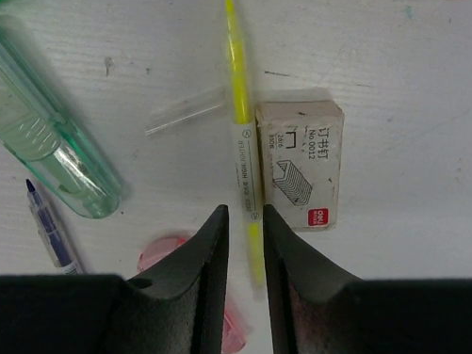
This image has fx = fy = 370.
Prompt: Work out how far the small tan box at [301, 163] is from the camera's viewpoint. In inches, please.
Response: 5.6

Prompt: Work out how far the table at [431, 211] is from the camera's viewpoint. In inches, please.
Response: 7.0

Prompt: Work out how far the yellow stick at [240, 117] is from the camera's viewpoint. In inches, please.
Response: 5.6

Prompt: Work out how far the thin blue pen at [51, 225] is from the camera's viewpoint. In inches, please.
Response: 6.5

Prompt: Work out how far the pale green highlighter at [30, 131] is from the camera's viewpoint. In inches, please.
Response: 5.3

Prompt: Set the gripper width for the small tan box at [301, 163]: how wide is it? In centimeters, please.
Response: 3.1

